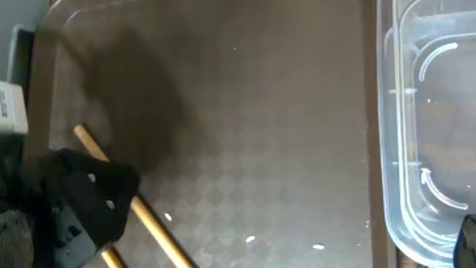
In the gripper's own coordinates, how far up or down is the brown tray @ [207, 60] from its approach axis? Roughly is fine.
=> 4 cm down
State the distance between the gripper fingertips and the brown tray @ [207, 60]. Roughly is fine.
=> about 25 cm
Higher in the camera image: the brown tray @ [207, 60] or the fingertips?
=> the brown tray @ [207, 60]
